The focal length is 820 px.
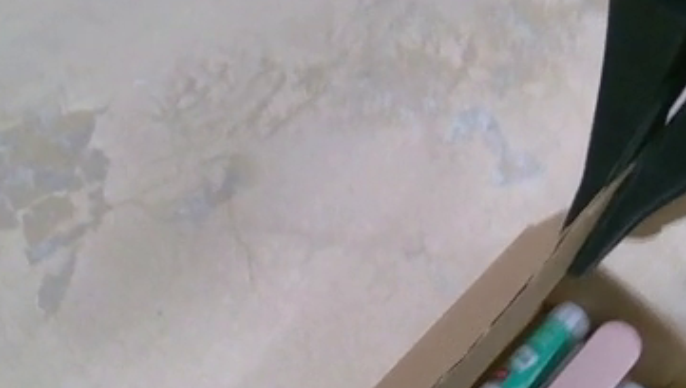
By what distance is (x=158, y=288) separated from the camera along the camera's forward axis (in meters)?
0.40

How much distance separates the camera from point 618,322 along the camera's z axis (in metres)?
0.36

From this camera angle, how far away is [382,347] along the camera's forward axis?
390 millimetres

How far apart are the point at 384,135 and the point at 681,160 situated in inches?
9.76

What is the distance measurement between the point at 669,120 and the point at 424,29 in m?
0.29

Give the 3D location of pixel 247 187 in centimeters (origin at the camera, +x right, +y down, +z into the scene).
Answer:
(-4.9, -0.2, 43.1)

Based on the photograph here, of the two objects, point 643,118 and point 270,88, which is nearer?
point 643,118

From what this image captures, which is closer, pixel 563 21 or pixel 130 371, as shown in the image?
pixel 130 371

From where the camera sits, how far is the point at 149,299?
0.40 m

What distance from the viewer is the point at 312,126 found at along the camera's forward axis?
0.45m

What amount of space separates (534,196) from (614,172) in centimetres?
20.9

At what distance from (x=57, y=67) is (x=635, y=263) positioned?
32.8cm

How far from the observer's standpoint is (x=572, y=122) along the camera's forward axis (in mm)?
467

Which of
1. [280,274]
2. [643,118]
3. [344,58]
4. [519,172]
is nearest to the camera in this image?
[643,118]

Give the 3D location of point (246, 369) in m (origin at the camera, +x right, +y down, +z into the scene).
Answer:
(-0.045, 0.083, 0.379)

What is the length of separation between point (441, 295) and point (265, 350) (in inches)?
3.63

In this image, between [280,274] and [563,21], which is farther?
[563,21]

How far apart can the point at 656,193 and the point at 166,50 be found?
318mm

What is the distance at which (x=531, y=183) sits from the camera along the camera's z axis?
1.457 feet

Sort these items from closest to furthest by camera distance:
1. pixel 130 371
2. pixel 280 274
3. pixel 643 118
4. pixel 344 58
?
pixel 643 118
pixel 130 371
pixel 280 274
pixel 344 58

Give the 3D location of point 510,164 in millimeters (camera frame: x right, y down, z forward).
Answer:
(92, -15, 449)

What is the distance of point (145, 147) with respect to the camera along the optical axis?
0.44 metres

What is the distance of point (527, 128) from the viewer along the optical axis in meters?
0.46
